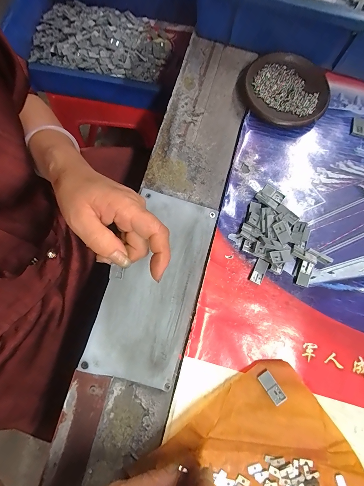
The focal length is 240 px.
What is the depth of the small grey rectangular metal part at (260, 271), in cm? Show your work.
Endpoints: (264, 260), (253, 283)
True size ≈ 2.8 cm
Apparent size = √((264 - 253)² + (283 - 260)²) = 25 px
Distance = focal length × true size / apparent size = 240 × 2.8 / 25 = 26.9 cm
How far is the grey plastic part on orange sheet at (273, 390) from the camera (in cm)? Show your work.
Endpoints: (262, 372), (282, 403)
True size ≈ 3.6 cm
Apparent size = √((282 - 262)² + (403 - 372)²) = 37 px
Distance = focal length × true size / apparent size = 240 × 3.6 / 37 = 23.4 cm
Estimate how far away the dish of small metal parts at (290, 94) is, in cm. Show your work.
Endpoints: (240, 89), (329, 89)
True size ≈ 11.9 cm
Apparent size = 329 - 240 = 89 px
Distance = focal length × true size / apparent size = 240 × 11.9 / 89 = 32.1 cm
